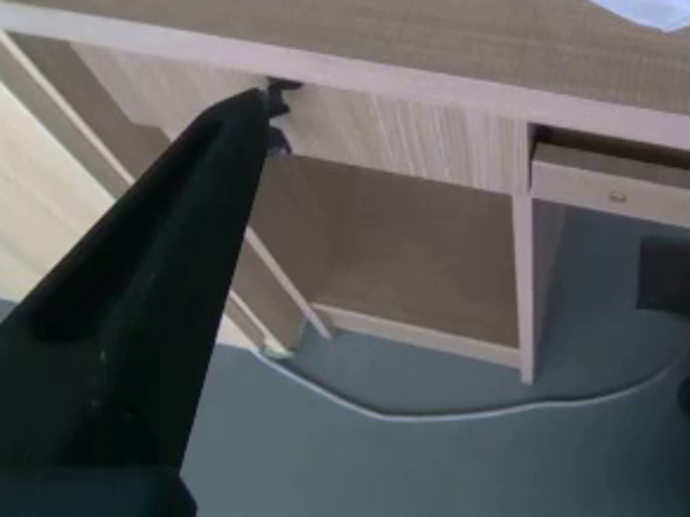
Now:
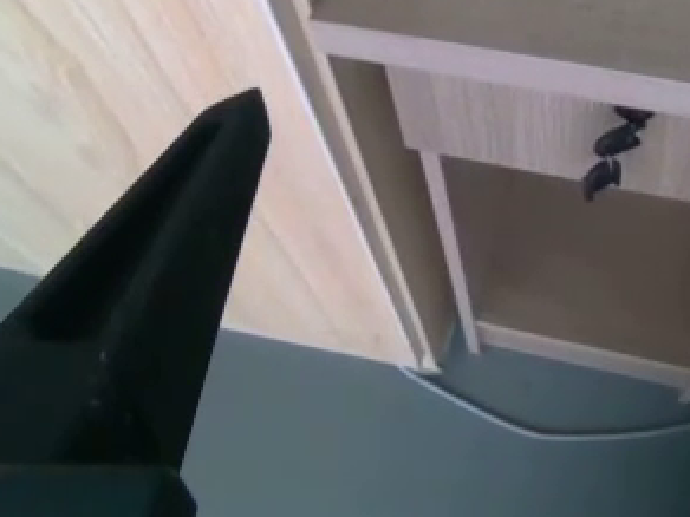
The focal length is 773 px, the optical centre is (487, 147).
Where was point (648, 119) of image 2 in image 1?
[298, 88]
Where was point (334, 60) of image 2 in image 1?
[15, 36]
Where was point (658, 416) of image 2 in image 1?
[502, 397]
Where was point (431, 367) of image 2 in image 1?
[279, 350]
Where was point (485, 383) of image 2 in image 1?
[336, 366]
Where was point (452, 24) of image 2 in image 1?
out of view
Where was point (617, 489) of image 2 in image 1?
[454, 467]
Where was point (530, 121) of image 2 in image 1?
[208, 92]
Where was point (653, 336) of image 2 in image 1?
[484, 316]
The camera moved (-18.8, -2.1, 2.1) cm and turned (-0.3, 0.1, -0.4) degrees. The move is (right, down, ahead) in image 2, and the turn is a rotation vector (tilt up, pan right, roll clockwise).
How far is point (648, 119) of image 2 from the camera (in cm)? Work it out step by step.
Match in image 1: (298, 88)
Lens distortion: small
Corrected for the turn = (298, 88) rotated by (0.3, -0.1, 0.4) degrees = (297, 83)
Disparity in x = 297 - 648 = -351 px
Pixels from centre = 297 - 487 = -190 px
Depth = (focal length * move right - pixels from centre * move ahead) / disparity = (773 * (-18.8) - (-190) * 2.1) / (-351) = (-14532.4 - (-399)) / (-351) = -14133.4 / (-351) = 40.3 cm
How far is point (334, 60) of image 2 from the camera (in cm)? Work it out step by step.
Match in image 1: (15, 36)
Lens distortion: small
Corrected for the turn = (15, 36) rotated by (0.3, -0.1, 0.4) degrees = (14, 28)
Disparity in x = 14 - 334 = -320 px
Pixels from centre = 14 - 487 = -473 px
Depth = (focal length * move right - pixels from centre * move ahead) / disparity = (773 * (-18.8) - (-473) * 2.1) / (-320) = (-14532.4 - (-993.3)) / (-320) = -13539.1 / (-320) = 42.3 cm
